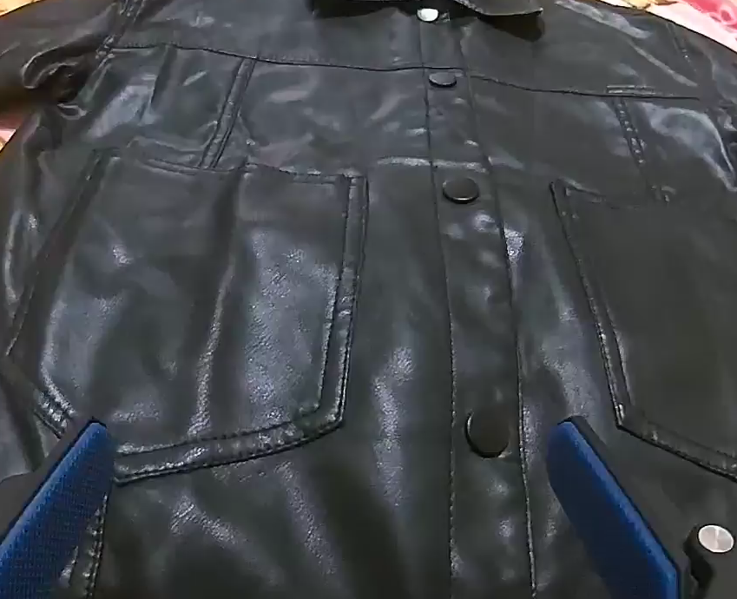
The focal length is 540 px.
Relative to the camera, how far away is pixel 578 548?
154 millimetres

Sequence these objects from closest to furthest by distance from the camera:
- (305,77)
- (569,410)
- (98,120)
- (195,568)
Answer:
(195,568)
(569,410)
(98,120)
(305,77)

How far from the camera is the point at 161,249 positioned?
0.670 ft

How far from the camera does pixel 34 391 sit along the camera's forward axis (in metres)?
0.16

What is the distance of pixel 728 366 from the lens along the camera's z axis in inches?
7.80

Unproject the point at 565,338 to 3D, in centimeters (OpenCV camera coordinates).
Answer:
(7.8, 1.6, 20.1)

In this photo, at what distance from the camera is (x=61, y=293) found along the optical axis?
183mm

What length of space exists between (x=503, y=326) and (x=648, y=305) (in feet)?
0.25

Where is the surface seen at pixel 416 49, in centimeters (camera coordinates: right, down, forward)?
(3.5, -16.9, 33.7)

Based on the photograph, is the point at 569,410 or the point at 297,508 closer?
the point at 297,508

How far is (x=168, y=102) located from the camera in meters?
0.28

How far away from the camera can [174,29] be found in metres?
0.32

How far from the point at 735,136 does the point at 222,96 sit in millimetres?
344

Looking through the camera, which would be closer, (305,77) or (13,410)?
(13,410)

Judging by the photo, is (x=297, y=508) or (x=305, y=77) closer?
(x=297, y=508)

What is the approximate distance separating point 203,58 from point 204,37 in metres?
0.03

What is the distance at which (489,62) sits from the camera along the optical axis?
338mm

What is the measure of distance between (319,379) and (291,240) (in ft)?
0.21

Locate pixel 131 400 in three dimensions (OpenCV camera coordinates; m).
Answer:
(-0.078, 0.034, 0.163)

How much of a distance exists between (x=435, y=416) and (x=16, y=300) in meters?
0.17

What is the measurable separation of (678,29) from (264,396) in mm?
463

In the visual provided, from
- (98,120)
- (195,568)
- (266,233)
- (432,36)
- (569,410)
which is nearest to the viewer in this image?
(195,568)

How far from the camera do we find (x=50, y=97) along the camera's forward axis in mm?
264
